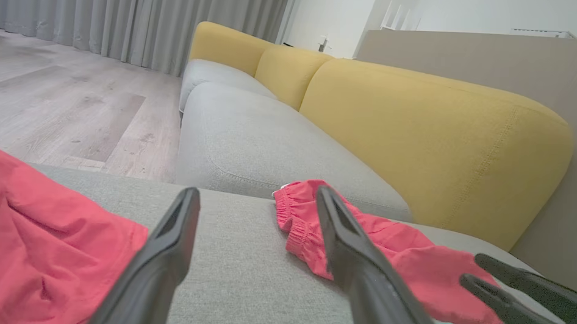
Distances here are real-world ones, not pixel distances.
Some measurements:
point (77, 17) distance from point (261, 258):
3.679 m
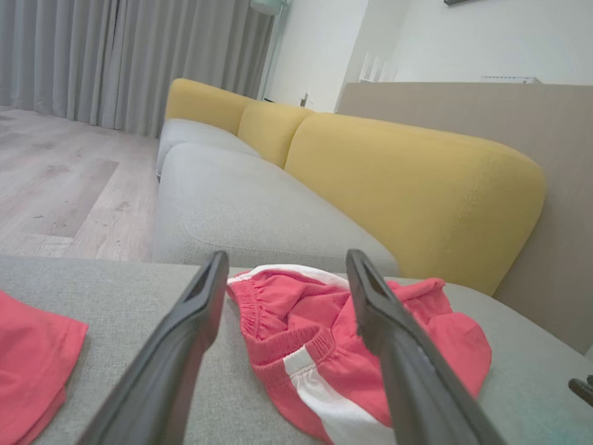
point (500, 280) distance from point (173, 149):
1.306 m
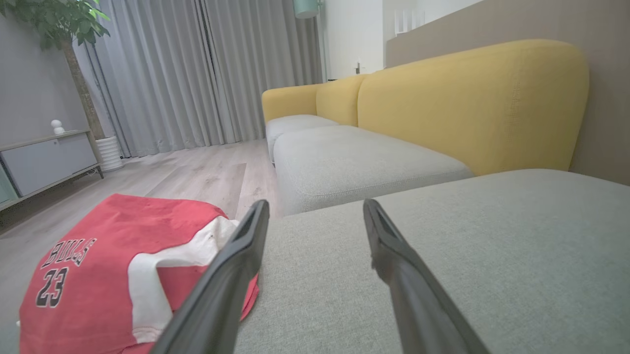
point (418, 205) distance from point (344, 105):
1.583 m
